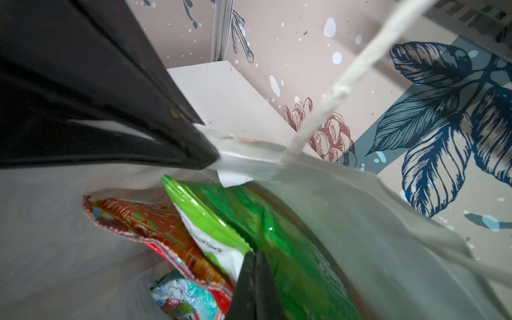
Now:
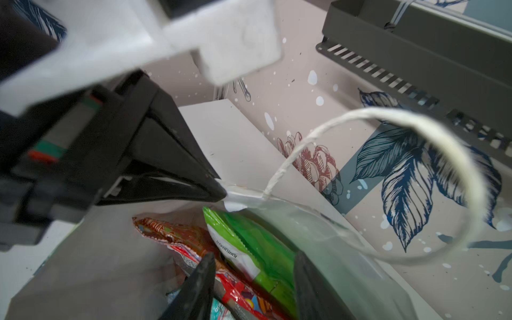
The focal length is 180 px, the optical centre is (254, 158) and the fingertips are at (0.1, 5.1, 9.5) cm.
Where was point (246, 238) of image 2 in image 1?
[243, 228]
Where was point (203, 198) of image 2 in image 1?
[176, 161]
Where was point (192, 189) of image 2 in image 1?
[157, 145]
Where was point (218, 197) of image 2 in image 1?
[202, 160]
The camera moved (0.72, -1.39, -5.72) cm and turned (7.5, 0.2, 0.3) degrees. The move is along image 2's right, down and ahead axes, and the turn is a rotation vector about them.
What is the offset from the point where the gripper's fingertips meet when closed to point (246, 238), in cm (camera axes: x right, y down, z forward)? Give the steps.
In image 1: (243, 228)
Lens distortion: small
With the camera's turn undone = (243, 228) rotated by (-7.5, -0.2, -0.3) degrees = (242, 257)
Disparity in y = 257 - 238 = 19 px
Pixels from centre = 257 - 158 = 99 px
Depth = (focal length · move down - pixels from centre · move ahead) / disparity = (180 · (-1.39) - 99 · (-5.72)) / 19 = (-250.2 - (-566.28)) / 19 = 316.08 / 19 = 16.6 cm
Right of the camera ≈ -0.8 cm
Down from the camera ≈ 7.0 cm
From the fingertips = (right, down, depth) - fingertips = (-0.8, 7.0, 16.6) - (0.1, 5.1, 9.5) = (-0.9, 1.9, 7.1) cm
If I closed now, would that point be between the fingertips? no
